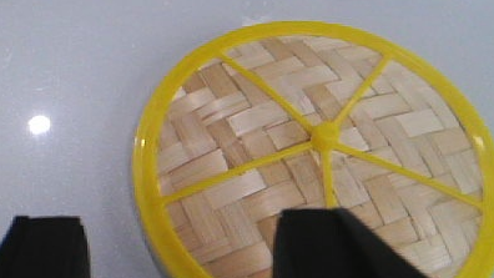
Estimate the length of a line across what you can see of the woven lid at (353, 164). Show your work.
Physical size ≈ 21.9 cm
Edge pixels: (142, 220), (486, 130)
Size in the image = √((486 - 142)² + (220 - 130)²) = 356 px
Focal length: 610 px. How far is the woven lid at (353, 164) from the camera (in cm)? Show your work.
Depth = focal length · physical size / size in the image = 610 · 21.9 / 356 = 37.5 cm
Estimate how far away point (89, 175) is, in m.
0.385
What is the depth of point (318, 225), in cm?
10.6
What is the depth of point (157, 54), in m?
0.438
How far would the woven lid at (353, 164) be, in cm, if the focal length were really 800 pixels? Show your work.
Depth = focal length · physical size / size in the image = 800 · 21.9 / 356 = 49.2 cm
